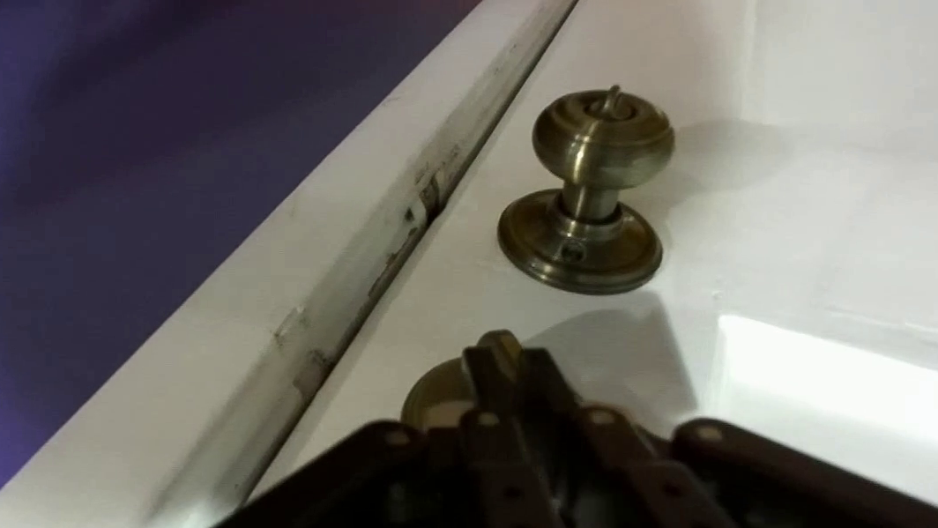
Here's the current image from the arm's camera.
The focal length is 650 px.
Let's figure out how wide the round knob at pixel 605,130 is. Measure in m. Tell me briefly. I'd estimate 0.05 meters.
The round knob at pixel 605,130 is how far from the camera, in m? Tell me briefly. That's 0.24 meters.
